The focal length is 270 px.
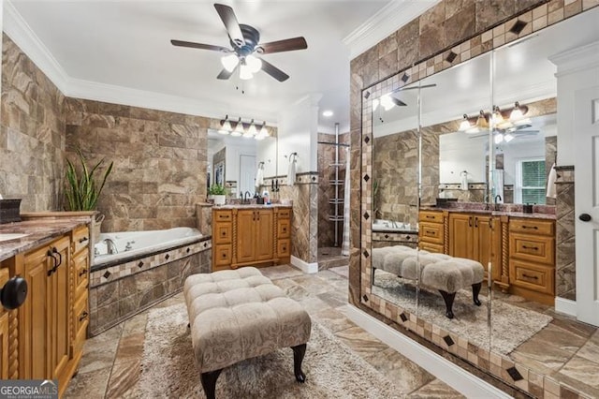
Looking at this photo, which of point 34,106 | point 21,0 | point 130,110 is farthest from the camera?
point 130,110

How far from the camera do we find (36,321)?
118 centimetres

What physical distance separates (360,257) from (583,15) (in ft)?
6.46

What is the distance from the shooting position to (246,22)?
227 cm

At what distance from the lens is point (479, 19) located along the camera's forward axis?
1563mm

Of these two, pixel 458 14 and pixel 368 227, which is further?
pixel 368 227

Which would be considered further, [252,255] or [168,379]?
[252,255]

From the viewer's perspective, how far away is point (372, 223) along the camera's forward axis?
233cm

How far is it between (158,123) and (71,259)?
9.56 ft

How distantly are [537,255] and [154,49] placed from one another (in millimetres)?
3592

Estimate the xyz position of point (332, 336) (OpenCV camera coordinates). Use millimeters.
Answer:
(277, 1144, 2223)

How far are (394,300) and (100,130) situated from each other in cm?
421

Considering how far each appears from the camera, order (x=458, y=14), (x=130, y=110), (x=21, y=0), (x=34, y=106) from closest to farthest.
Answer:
1. (x=458, y=14)
2. (x=21, y=0)
3. (x=34, y=106)
4. (x=130, y=110)

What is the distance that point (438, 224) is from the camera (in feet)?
6.28

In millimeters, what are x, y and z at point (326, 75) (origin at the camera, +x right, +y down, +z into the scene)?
(328, -1526, 3277)

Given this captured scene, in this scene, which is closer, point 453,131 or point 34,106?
point 453,131

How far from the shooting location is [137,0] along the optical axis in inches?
80.0

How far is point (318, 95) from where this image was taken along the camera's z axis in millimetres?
3875

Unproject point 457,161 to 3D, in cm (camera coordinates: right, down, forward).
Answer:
(108, -26, 182)

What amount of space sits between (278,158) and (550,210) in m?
3.95

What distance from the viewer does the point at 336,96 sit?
13.1 ft

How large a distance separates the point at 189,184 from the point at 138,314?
7.12 ft

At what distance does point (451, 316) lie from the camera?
175 cm
